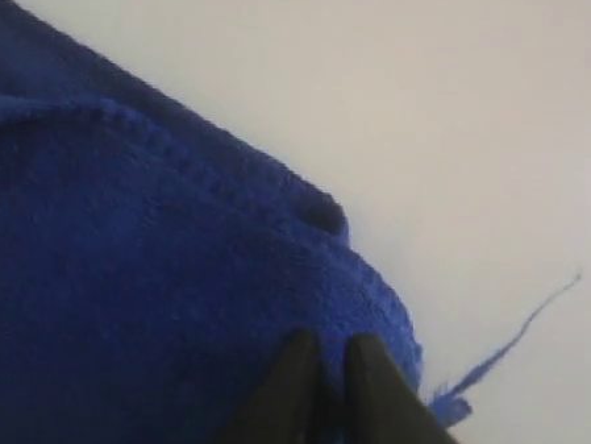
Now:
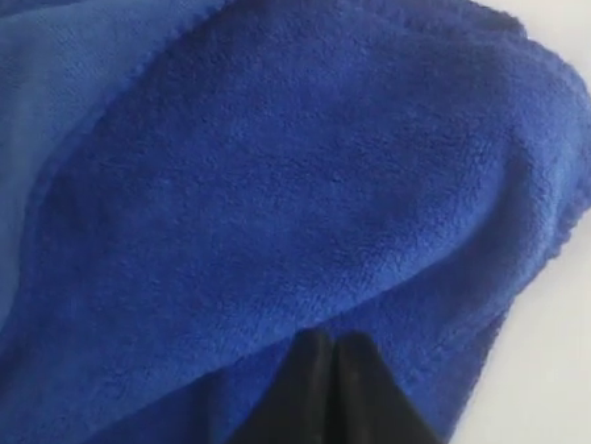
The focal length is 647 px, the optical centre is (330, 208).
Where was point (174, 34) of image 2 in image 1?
out of view
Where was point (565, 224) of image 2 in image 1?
out of view
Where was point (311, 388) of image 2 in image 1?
on the gripper
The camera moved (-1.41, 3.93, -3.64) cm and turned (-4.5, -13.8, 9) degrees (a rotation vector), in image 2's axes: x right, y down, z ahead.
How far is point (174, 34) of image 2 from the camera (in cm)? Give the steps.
Match in image 1: out of view, so can't triangulate
Depth ~ 18.2 cm
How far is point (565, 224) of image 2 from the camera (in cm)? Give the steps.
Match in image 1: out of view, so can't triangulate
Depth ~ 17.9 cm
